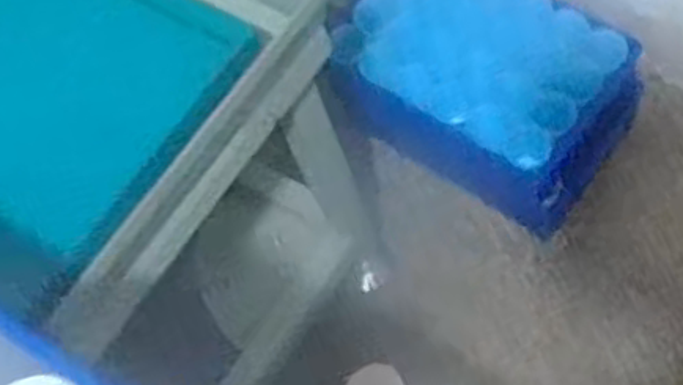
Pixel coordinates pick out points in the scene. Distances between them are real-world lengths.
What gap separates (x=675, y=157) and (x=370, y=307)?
0.500 meters

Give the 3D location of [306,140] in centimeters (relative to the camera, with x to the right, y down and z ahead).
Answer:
(-3.7, -5.8, 111.7)

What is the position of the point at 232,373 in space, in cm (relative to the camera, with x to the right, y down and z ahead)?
(-14.0, 23.9, 129.4)

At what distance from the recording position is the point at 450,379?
1320 millimetres

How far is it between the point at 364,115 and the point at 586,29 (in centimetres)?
34.4

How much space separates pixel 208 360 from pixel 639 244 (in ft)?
2.018

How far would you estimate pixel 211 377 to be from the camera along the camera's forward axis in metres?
1.273

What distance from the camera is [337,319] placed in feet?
4.528

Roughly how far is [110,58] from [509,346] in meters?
0.645

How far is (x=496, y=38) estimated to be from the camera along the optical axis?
1.325 meters

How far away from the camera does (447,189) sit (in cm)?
139.3

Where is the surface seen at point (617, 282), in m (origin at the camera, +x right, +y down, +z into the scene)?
(0.393, 0.128, 1.321)

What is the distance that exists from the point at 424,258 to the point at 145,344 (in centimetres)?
39.5

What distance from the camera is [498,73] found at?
4.314 ft

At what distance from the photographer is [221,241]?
129.0cm

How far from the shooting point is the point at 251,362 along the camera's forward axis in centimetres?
131.6

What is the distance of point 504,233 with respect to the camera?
1355 mm

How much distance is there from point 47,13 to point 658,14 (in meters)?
0.803
